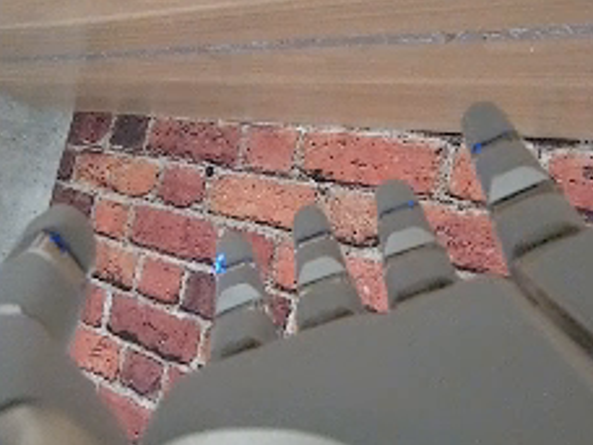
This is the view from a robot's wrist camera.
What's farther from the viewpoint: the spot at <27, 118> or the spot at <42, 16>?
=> The spot at <27, 118>.
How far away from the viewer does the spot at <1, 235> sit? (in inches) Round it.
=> 41 in.
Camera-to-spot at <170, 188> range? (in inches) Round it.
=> 35 in.
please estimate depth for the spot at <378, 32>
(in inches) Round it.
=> 17 in.
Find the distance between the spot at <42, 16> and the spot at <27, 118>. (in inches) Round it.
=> 23 in.
